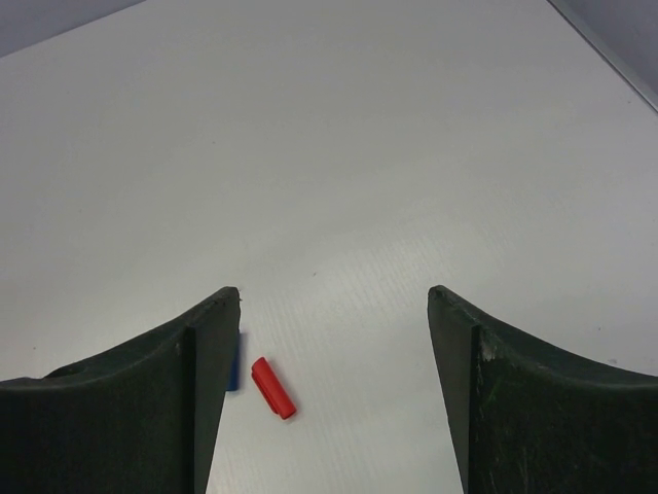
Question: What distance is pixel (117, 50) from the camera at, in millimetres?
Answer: 443 millimetres

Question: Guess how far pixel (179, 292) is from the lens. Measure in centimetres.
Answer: 31.0 centimetres

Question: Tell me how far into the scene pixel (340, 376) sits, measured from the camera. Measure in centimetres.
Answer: 26.8 centimetres

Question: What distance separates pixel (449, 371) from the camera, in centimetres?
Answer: 12.2 centimetres

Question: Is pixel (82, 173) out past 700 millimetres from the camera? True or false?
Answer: false

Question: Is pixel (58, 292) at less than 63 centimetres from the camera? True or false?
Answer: true

